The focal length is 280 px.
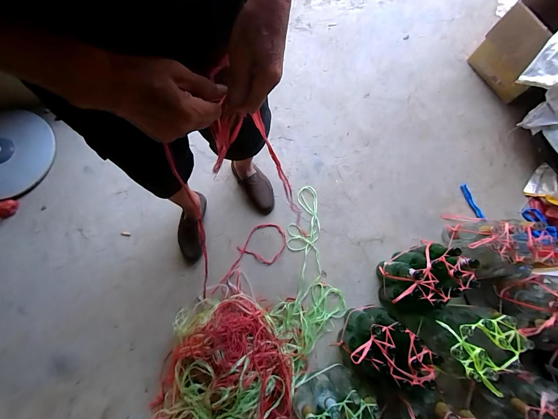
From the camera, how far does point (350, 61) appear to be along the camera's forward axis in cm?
139.3

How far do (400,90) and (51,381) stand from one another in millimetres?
1979

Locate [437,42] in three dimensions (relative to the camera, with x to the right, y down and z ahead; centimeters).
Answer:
(85.0, -89.2, 146.4)

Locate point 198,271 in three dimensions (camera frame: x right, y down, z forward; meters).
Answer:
(-0.329, 0.252, 1.137)

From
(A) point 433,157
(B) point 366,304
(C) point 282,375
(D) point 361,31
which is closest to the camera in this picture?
(C) point 282,375

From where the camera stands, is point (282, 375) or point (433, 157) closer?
point (282, 375)

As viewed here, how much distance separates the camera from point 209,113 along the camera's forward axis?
13.04 inches

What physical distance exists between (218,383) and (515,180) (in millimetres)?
1539

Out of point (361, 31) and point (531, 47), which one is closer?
point (531, 47)

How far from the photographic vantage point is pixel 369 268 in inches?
45.50

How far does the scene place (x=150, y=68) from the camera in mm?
290

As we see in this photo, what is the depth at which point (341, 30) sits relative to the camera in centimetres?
145.2

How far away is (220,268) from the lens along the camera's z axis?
1.15m

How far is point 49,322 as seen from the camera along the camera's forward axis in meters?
1.15

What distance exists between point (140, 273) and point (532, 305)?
4.782 feet

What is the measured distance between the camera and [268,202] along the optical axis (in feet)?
3.91

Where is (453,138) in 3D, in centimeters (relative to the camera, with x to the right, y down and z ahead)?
(82.0, -33.5, 128.8)

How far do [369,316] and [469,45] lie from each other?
147.9 centimetres

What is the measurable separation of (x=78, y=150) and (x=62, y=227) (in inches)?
13.90

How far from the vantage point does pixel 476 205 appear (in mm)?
1223

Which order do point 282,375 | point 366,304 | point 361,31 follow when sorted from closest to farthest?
point 282,375, point 366,304, point 361,31

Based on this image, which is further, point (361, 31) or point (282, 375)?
point (361, 31)

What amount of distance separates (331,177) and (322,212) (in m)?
0.16
